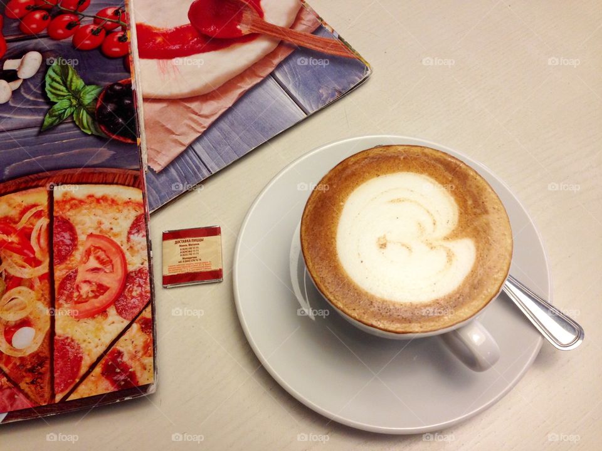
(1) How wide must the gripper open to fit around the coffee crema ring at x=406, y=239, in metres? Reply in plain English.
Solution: In reality, the coffee crema ring at x=406, y=239 is 0.102 metres wide.
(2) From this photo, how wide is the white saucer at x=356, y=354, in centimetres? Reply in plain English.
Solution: The width of the white saucer at x=356, y=354 is 15.7 centimetres.
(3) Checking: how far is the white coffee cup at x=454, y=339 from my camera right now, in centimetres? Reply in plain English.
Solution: The distance between the lens and the white coffee cup at x=454, y=339 is 29.5 centimetres.
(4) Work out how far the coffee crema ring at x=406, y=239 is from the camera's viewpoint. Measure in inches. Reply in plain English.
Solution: In camera coordinates, the coffee crema ring at x=406, y=239 has a depth of 11.9 inches.
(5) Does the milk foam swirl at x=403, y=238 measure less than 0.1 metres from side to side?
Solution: Yes
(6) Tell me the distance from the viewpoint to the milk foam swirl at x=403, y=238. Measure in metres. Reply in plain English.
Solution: The distance from the camera to the milk foam swirl at x=403, y=238 is 0.302 metres.
